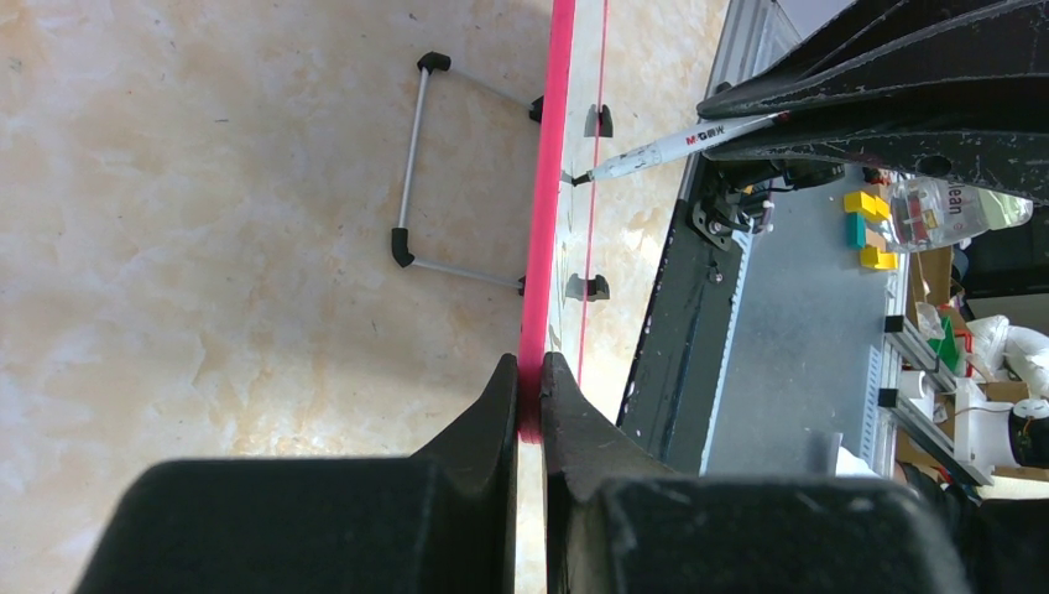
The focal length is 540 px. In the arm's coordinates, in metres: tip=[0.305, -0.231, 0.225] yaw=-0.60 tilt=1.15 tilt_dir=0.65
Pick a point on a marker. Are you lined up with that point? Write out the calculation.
Marker: at (708, 135)
Where the gripper would land if lowered straight down: (329, 380)
Gap right in the picture ≈ 0.080 m
Gap up in the picture ≈ 0.091 m
Picture right, in the arm's axes = (cos(yaw), sin(yaw)) = (cos(-0.60), sin(-0.60)) = (0.825, -0.565)
Picture up, in the arm's axes = (-sin(yaw), cos(yaw)) = (0.565, 0.825)
Move = gap right × picture right + gap up × picture up = 0.080 × (0.825, -0.565) + 0.091 × (0.565, 0.825) = (0.117, 0.030) m
Goal = tip + move = (0.305, -0.231) + (0.117, 0.030) = (0.422, -0.201) m
Distance to move = √(0.117² + 0.030²) = 0.121 m
Lined up (within 0.02 m)? 0.121 ≥ 0.02, so no
